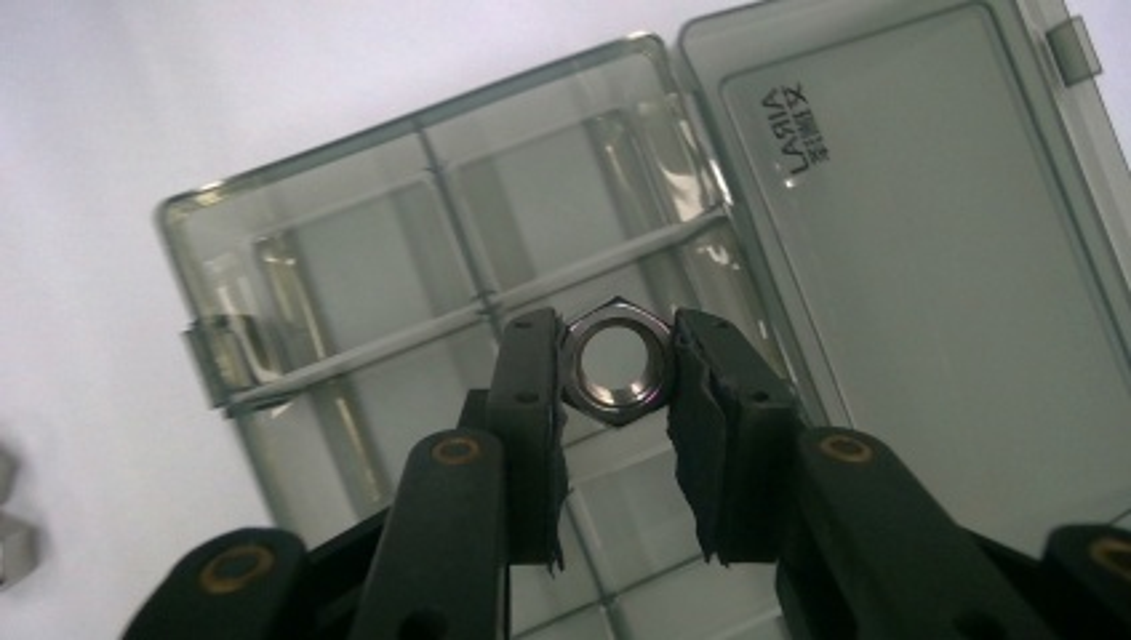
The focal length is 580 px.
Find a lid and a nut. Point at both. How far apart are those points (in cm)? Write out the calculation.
Lid: pixel (897, 113), depth ≈ 18.8 cm
Nut: pixel (617, 406), depth ≈ 9.8 cm
Difference in the image plane ≈ 13.0 cm
Depth difference = 18.8 − 9.8 = 9.0 cm
Straight-line distance = √(difference in the image plane² + depth difference²) = √(13.0² + 9.0²) = 15.8 cm
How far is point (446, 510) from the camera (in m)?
0.060
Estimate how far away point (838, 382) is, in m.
0.186
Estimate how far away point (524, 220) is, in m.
0.181
